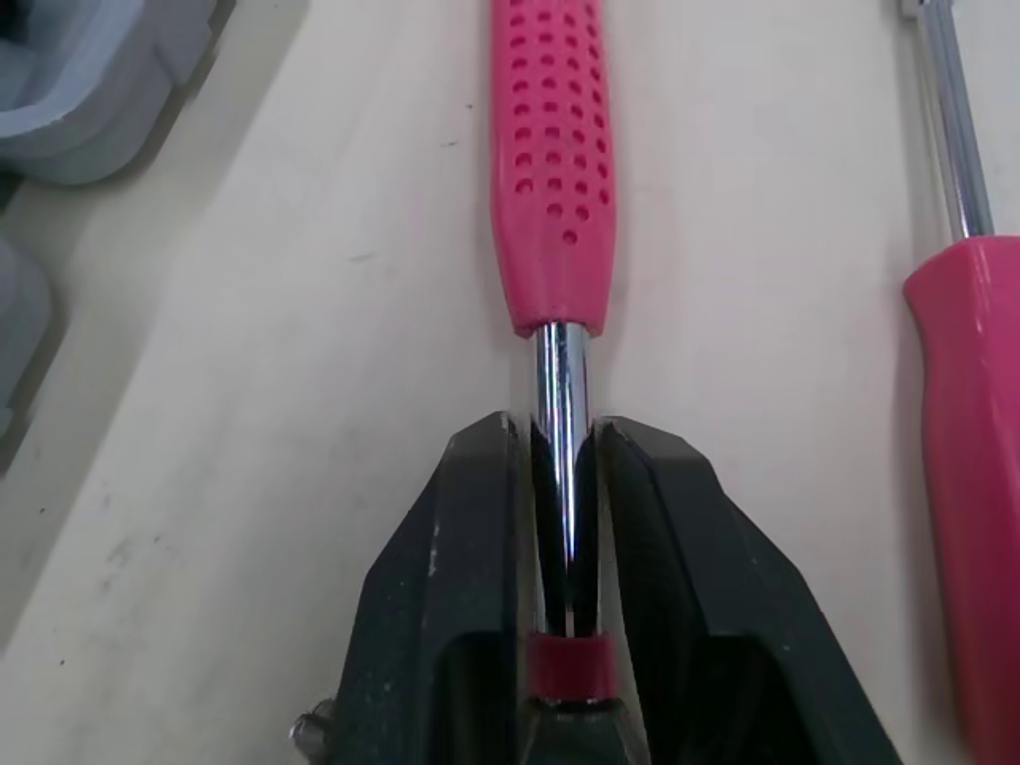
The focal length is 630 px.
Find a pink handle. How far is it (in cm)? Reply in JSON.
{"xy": [553, 200], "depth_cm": 10.0}
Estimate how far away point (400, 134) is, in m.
0.114
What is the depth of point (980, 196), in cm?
10.8
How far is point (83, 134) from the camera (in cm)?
9.6
